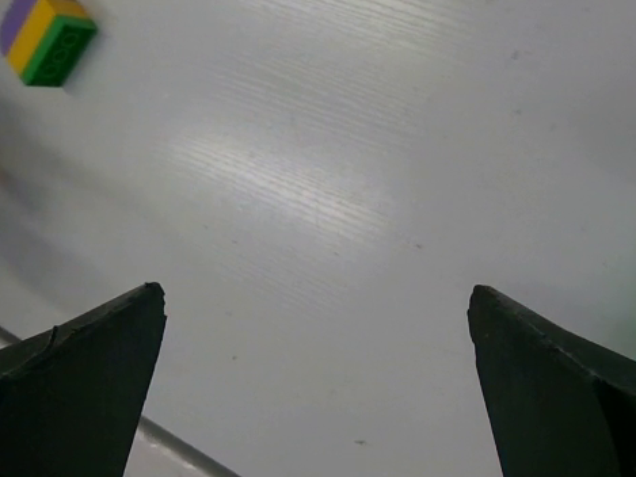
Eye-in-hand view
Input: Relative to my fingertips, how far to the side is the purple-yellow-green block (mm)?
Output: Left: 204 millimeters
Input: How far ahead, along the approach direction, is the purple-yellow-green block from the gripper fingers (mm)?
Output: Around 272 millimeters
